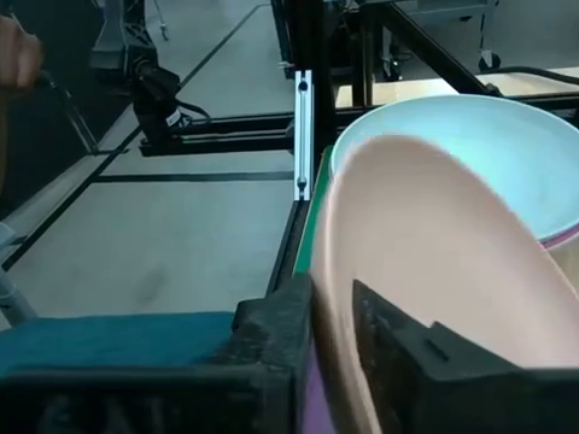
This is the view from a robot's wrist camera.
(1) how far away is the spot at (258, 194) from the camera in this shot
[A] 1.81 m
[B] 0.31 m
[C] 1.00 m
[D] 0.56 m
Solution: A
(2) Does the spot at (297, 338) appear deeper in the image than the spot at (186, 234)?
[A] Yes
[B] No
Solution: B
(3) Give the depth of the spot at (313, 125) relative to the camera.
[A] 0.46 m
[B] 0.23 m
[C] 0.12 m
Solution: A
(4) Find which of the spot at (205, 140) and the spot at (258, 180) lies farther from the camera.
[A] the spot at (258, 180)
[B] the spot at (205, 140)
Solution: A
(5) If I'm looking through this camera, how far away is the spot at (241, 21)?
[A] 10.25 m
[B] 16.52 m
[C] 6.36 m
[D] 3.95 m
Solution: D
